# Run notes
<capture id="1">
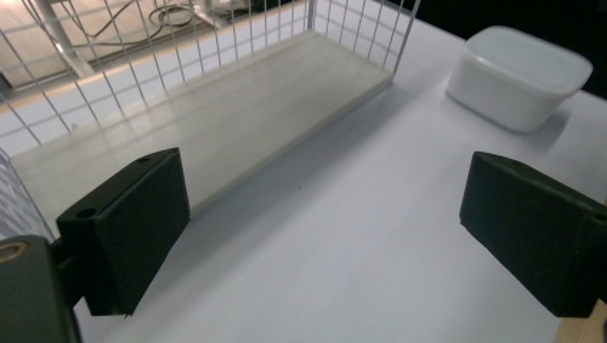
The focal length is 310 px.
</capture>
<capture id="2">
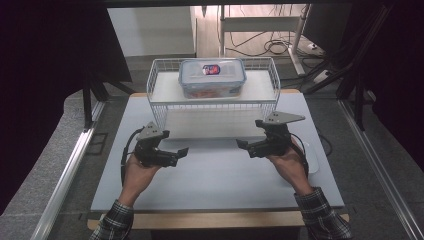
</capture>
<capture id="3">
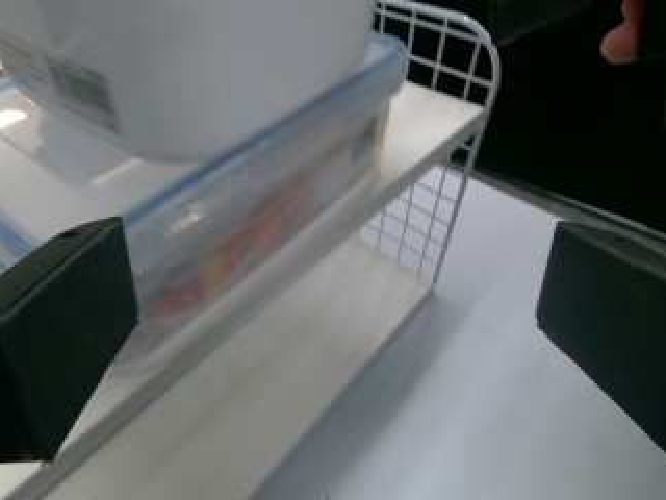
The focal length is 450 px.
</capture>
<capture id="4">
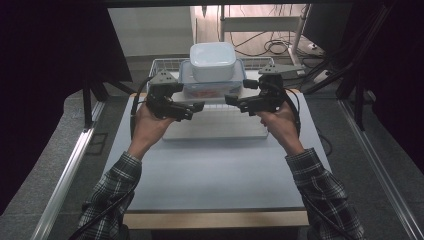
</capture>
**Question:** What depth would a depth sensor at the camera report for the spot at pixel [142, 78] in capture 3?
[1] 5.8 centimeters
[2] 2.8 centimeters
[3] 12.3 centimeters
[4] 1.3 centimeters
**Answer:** 3

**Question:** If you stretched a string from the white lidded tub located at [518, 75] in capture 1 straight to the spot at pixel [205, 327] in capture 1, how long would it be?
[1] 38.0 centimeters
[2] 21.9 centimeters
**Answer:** 1

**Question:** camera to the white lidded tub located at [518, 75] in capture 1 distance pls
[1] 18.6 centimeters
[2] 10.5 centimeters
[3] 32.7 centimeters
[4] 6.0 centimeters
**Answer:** 3

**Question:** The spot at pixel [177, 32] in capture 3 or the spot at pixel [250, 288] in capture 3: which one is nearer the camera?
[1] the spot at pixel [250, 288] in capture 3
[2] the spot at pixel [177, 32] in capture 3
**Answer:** 2

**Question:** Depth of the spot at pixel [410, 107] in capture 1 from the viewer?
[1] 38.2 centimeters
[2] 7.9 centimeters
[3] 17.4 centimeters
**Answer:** 1

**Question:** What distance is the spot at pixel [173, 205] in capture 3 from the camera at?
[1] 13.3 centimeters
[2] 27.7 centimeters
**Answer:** 1

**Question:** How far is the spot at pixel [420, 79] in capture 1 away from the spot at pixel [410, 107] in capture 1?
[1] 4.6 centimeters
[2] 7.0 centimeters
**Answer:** 2

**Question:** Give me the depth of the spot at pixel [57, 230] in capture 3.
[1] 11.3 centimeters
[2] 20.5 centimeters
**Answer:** 1

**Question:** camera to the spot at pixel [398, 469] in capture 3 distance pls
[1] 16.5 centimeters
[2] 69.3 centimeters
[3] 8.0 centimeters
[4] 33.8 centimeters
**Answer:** 4

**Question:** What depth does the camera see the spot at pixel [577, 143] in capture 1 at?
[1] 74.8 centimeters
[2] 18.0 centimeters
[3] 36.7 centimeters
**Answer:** 3

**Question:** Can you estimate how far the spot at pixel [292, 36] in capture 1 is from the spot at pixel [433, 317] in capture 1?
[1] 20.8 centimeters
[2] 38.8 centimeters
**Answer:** 2

